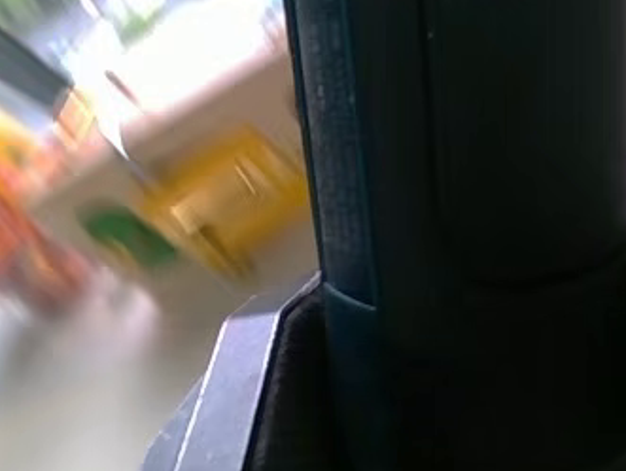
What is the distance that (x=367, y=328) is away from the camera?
0.073 metres

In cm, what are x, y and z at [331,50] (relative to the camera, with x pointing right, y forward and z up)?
(0.2, 6.7, 1.7)

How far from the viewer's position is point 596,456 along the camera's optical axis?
0.073 m

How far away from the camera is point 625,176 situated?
0.231 ft

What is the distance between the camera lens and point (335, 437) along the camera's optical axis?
0.270 feet

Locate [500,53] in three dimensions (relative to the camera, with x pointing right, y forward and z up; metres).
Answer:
(0.016, 0.061, 0.015)

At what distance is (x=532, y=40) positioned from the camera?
6.1 centimetres

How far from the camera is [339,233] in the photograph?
0.242ft

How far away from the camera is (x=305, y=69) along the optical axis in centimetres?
7.3

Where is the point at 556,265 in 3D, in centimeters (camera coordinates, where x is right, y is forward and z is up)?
(2.3, 6.7, -0.3)

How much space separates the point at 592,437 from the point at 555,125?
3.2cm

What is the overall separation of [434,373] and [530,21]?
1.32 inches

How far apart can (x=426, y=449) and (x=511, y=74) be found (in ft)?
0.123

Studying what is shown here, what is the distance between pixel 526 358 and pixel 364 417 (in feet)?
0.060

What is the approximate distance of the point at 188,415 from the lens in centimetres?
7.1

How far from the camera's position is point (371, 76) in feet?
0.211

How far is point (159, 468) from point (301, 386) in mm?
16
